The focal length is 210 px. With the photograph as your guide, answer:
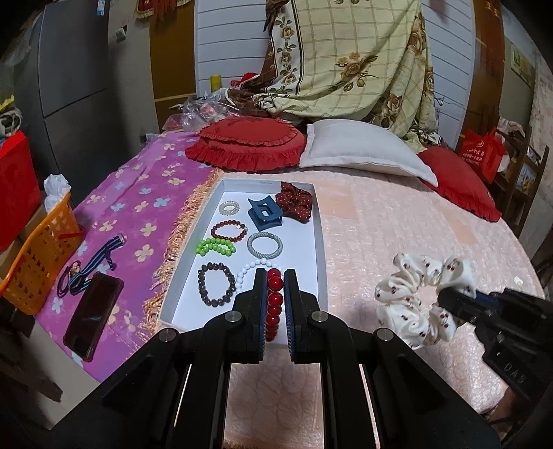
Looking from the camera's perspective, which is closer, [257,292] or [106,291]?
[257,292]

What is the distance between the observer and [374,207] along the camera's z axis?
1.506ft

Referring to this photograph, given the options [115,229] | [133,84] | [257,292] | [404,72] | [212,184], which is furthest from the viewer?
[133,84]

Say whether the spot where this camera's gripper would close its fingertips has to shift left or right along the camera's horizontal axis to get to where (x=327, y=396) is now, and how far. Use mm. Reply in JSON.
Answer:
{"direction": "right", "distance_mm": 17}

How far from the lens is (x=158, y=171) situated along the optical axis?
57.4 cm

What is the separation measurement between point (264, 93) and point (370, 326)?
1049 millimetres

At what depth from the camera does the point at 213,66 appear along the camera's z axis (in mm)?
988

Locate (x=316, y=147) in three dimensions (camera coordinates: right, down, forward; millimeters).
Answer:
(123, -222, 564)

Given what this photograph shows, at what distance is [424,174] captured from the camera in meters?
0.494

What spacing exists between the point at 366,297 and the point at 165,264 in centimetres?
33.3

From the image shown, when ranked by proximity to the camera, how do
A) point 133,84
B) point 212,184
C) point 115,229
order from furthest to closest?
point 133,84 → point 212,184 → point 115,229

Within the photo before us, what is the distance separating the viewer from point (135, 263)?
1.069ft

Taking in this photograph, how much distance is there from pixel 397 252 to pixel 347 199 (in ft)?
0.583

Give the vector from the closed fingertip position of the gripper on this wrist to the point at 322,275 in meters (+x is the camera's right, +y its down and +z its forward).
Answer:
(0.074, 0.039, 0.172)

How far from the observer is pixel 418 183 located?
55.9 cm

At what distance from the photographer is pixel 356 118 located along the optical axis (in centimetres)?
86.0

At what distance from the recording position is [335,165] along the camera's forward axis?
0.557 m

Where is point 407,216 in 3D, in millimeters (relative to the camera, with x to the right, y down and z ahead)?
(327, -23, 443)

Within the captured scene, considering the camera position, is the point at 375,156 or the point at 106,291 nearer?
the point at 106,291

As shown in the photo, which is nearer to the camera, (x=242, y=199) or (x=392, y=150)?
(x=242, y=199)

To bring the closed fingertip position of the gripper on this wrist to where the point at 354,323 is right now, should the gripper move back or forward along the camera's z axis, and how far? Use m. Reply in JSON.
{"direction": "forward", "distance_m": 0.128}

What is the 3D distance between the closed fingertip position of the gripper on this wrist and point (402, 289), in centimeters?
10.5

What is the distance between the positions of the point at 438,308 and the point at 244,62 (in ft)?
4.438

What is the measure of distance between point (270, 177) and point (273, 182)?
2.92 inches

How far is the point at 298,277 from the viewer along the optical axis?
31.5 cm

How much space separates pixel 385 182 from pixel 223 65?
3.696 feet

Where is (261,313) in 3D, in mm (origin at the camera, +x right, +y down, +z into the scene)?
(-5, 37, 84)
